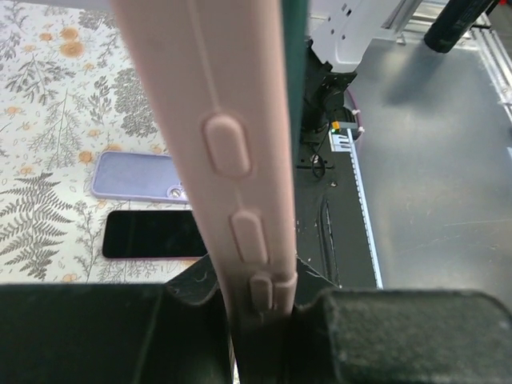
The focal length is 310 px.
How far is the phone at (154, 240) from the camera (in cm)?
43.9
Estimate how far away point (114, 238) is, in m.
0.42
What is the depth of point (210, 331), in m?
0.07
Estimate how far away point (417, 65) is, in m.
0.69
